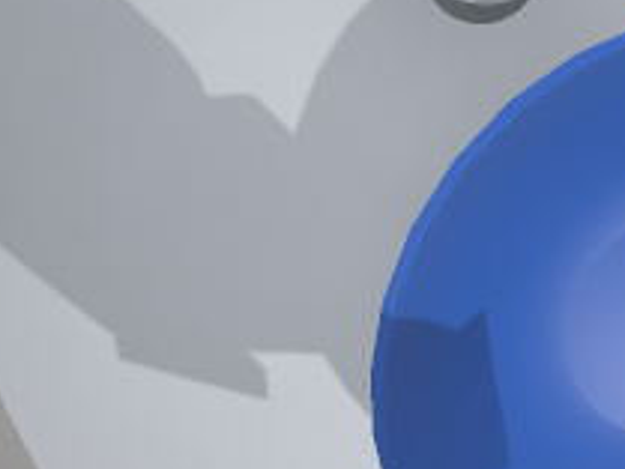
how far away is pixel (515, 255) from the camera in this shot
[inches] It's about 6.1 inches away.
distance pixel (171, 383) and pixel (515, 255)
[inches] Somewhere around 5.2 inches.
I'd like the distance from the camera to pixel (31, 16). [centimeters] 19.6 centimeters from the camera.
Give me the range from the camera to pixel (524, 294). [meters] 0.163 meters from the camera.
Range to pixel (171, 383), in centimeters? About 21.0 centimeters from the camera.
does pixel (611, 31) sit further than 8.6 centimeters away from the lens Yes.
